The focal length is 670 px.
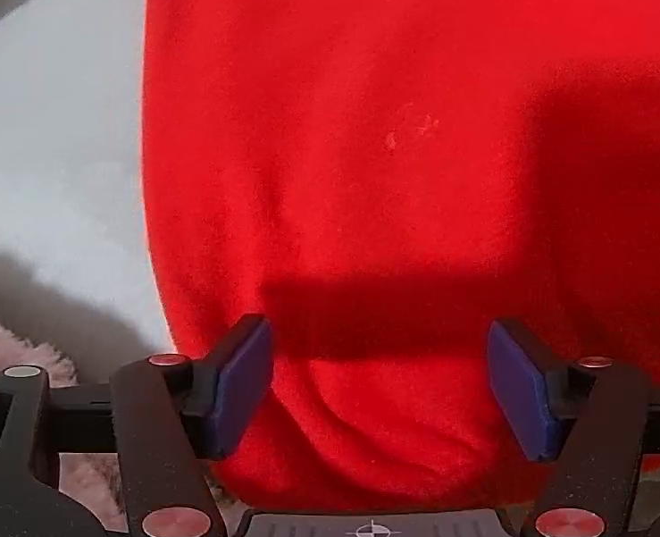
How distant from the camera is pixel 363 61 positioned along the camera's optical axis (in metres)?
0.211

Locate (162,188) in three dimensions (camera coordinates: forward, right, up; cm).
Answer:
(20.0, -5.2, 2.4)

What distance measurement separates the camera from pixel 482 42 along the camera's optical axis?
0.688 feet

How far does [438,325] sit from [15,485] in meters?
0.130

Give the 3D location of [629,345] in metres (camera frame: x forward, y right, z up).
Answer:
(0.175, 0.085, -0.024)

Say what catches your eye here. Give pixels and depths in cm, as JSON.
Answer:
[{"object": "grey sofa", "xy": [28, 82], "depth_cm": 23.4}]

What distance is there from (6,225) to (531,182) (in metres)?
0.171

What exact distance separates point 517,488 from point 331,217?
9.4 cm

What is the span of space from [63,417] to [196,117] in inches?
5.39

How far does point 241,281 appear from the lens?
0.626 feet

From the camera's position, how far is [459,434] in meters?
0.178

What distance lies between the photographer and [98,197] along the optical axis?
0.209 m

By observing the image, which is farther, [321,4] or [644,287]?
[321,4]

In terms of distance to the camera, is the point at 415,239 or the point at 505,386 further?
the point at 415,239

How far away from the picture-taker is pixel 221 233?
19.4 cm

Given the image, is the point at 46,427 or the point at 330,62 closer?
the point at 46,427

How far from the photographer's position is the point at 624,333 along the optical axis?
6.93 inches

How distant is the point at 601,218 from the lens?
18.3 cm
